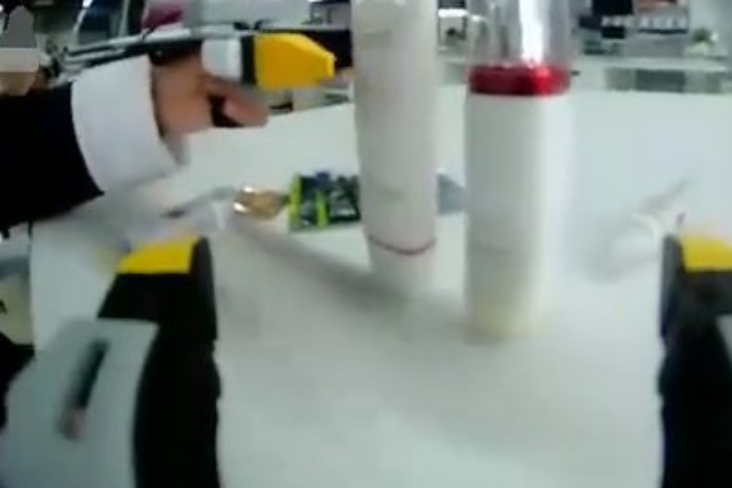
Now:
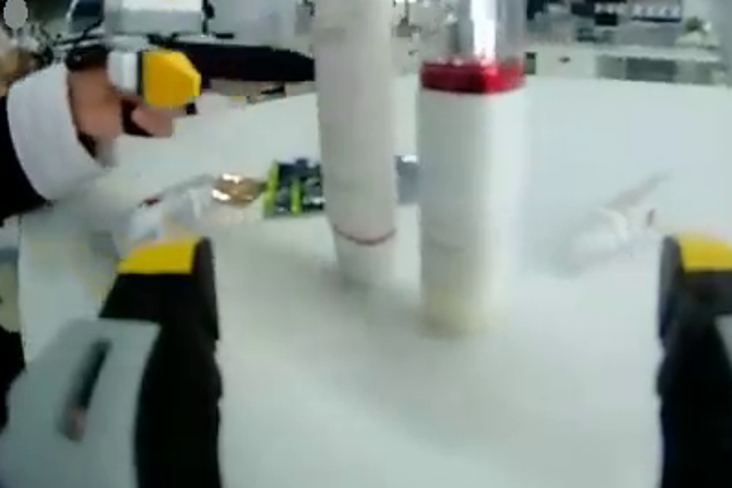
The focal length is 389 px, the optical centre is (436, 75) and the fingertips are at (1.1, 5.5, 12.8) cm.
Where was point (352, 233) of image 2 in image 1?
[391, 243]
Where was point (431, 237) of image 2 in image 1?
[478, 241]
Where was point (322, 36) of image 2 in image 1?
[365, 41]
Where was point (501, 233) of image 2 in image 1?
[547, 237]
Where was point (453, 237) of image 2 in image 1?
[501, 240]
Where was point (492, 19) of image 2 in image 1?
[541, 22]
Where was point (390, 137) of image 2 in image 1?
[431, 146]
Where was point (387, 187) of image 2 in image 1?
[427, 197]
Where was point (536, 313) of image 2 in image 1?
[579, 315]
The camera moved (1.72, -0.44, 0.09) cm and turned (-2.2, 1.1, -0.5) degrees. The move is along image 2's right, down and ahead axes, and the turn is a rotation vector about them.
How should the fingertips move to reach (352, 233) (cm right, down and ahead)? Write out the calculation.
In image 1: (391, 243)
Lens distortion: too large to triangulate
Estimated depth: about 20.0 cm
Right of the camera: about -4.7 cm
Down from the camera: about 8.8 cm
From the fingertips = (right, down, depth) - fingertips = (-4.7, 8.8, 20.0) - (1.1, 5.5, 12.8) = (-5.8, 3.3, 7.2) cm
Is that point where the fingertips would close? no
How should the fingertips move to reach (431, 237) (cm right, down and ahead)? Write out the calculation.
In image 1: (478, 241)
Lens distortion: too large to triangulate
Estimated depth: about 16.4 cm
Right of the camera: about -0.2 cm
Down from the camera: about 7.3 cm
From the fingertips = (right, down, depth) - fingertips = (-0.2, 7.3, 16.4) - (1.1, 5.5, 12.8) = (-1.3, 1.8, 3.6) cm
Is that point where the fingertips would close? no
